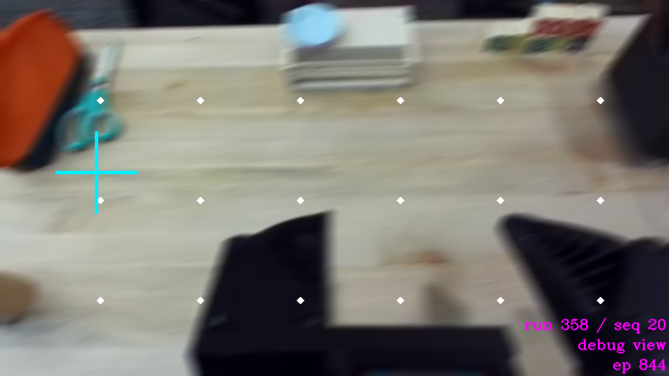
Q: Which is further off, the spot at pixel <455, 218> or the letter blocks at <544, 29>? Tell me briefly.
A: The letter blocks at <544, 29> is the more distant one.
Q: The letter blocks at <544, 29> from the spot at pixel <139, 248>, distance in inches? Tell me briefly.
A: The distance is about 25.3 inches.
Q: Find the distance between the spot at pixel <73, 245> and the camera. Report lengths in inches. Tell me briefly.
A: Roughly 19.2 inches from the viewpoint.
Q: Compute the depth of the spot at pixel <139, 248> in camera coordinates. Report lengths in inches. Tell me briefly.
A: That's 19.1 inches.
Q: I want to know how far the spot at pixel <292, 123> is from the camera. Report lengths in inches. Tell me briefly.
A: The depth is 21.9 inches.
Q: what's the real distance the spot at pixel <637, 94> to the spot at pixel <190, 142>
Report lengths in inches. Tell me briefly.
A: About 23.2 inches apart.
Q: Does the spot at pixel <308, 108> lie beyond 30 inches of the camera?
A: No
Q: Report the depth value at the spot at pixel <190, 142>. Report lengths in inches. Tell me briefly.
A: Looks like 21.5 inches.
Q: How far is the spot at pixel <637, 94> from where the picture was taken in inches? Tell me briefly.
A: The camera is 18.6 inches from the spot at pixel <637, 94>.
